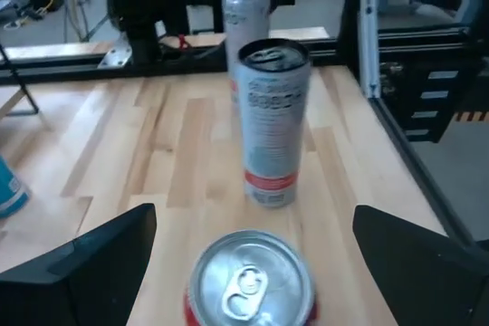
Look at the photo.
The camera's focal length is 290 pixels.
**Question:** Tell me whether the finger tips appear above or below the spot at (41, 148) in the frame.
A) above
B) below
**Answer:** B

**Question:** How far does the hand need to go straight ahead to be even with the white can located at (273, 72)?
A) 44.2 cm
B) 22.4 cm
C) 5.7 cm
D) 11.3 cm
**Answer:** D

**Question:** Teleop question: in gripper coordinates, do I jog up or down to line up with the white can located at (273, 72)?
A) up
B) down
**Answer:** A

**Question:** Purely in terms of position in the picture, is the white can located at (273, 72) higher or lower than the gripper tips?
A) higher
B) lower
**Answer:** A

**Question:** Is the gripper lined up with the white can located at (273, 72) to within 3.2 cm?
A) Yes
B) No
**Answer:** B

